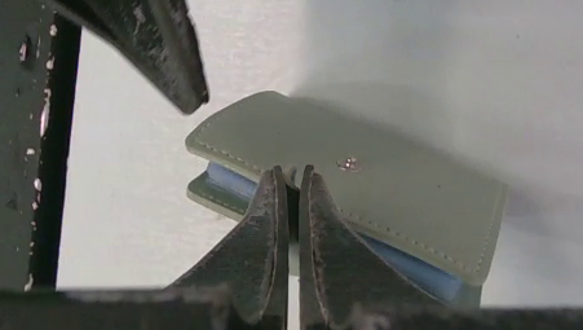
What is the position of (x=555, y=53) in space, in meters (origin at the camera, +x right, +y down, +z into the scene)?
(0.107, -0.045, 0.220)

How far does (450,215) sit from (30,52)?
0.234m

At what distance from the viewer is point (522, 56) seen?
224 mm

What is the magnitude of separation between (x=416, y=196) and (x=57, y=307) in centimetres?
16.1

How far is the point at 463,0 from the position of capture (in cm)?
23.0

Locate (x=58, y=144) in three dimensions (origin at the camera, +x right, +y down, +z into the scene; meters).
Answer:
(-0.120, -0.011, 0.290)

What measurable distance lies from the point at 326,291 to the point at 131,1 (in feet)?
0.313

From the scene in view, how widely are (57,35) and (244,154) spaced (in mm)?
165

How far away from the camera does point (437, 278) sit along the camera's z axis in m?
0.166

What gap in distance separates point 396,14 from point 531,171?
3.41 inches

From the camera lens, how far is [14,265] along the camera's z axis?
29.4cm

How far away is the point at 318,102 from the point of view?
0.249m

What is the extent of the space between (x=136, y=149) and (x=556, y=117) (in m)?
0.191

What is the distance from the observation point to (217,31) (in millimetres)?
263

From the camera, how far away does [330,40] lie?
24.7cm

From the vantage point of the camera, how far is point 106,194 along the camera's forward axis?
0.921 ft

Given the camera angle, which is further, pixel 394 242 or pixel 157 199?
pixel 157 199

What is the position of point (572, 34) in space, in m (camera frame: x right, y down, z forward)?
(0.113, -0.053, 0.218)

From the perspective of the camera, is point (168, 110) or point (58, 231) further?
point (58, 231)

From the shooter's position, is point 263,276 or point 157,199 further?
point 157,199

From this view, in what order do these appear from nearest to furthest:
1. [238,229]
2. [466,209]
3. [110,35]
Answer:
[238,229], [110,35], [466,209]

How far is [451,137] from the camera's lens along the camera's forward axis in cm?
23.2

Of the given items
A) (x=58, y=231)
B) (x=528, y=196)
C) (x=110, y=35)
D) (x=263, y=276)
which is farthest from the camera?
(x=58, y=231)
